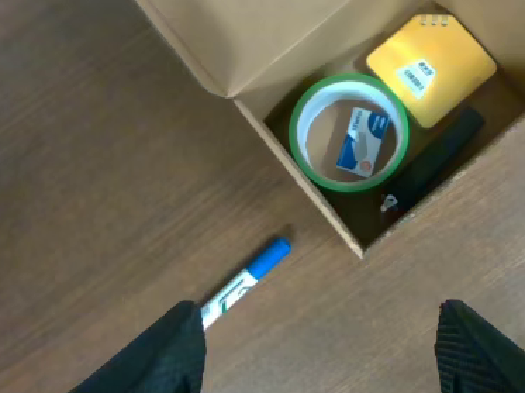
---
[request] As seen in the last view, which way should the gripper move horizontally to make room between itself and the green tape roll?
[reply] left
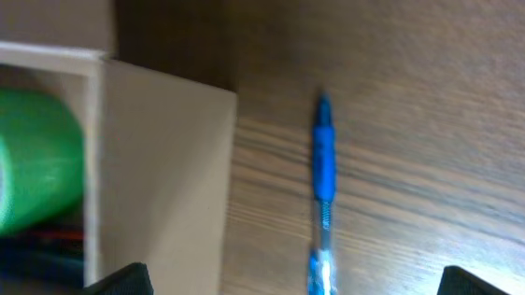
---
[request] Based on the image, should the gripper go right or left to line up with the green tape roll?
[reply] left
